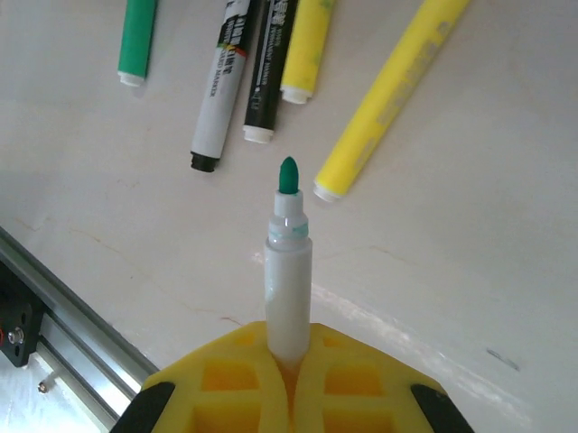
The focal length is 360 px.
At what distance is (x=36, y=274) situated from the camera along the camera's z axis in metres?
0.304

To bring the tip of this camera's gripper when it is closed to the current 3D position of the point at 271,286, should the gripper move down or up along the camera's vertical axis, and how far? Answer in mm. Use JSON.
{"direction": "up", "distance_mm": 20}

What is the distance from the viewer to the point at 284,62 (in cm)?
16.7

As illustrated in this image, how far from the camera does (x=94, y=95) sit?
0.249m

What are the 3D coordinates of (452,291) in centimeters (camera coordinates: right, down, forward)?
(6.9, 3.2, 14.8)

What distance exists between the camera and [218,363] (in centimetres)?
7.0

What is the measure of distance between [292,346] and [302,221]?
27 millimetres

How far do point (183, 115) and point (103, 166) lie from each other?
0.082m

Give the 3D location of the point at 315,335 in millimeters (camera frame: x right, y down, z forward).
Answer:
(7, 28, 84)

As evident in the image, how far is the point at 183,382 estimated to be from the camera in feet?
0.205

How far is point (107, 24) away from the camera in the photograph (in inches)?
9.37

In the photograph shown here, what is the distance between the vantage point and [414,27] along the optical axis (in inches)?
5.41

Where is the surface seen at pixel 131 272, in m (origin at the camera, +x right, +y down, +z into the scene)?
(-0.108, 0.039, 0.244)

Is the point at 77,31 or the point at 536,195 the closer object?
the point at 536,195

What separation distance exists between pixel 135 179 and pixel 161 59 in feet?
0.256

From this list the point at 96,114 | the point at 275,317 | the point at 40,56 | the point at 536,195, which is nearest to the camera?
the point at 275,317

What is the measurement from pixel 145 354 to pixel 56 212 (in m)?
0.138

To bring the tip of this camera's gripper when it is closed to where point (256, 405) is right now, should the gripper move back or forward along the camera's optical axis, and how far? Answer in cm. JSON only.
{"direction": "back", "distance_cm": 3.7}

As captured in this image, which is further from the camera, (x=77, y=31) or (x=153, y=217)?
(x=77, y=31)

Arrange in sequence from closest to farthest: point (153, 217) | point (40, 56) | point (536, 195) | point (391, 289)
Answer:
point (536, 195)
point (391, 289)
point (153, 217)
point (40, 56)

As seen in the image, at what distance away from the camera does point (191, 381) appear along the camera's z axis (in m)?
0.063

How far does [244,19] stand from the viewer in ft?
0.568

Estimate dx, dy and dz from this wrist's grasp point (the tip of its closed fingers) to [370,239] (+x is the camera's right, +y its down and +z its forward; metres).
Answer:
(0.037, -0.023, 0.069)

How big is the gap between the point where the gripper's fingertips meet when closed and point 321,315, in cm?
8.6

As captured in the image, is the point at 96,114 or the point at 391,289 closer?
the point at 391,289

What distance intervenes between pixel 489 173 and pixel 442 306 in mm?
58
